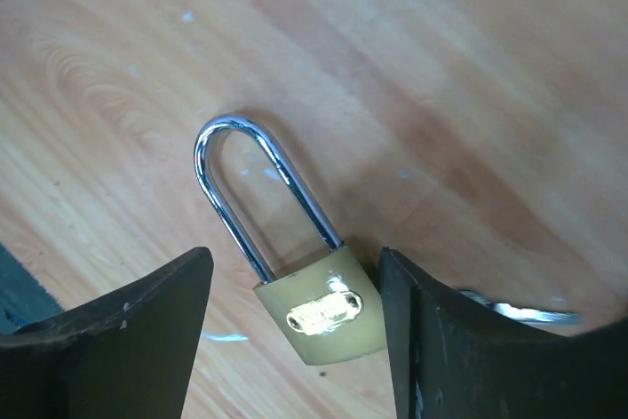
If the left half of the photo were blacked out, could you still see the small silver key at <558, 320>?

Yes

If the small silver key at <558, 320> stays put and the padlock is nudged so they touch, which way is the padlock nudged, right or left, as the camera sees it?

Right

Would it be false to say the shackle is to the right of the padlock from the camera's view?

Yes

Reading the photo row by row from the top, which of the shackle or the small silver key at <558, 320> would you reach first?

The shackle

